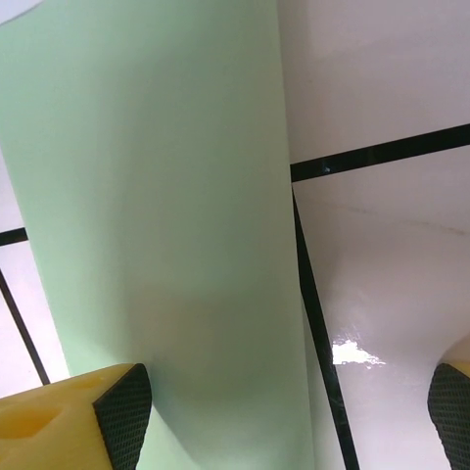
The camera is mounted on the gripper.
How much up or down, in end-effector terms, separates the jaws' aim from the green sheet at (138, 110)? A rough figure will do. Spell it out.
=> two inches up
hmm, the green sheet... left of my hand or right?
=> left
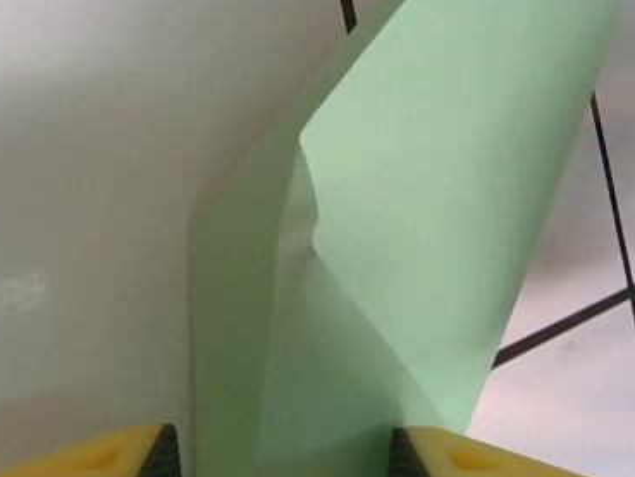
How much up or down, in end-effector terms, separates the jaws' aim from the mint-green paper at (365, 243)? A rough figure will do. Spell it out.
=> one inch up
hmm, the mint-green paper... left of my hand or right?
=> right
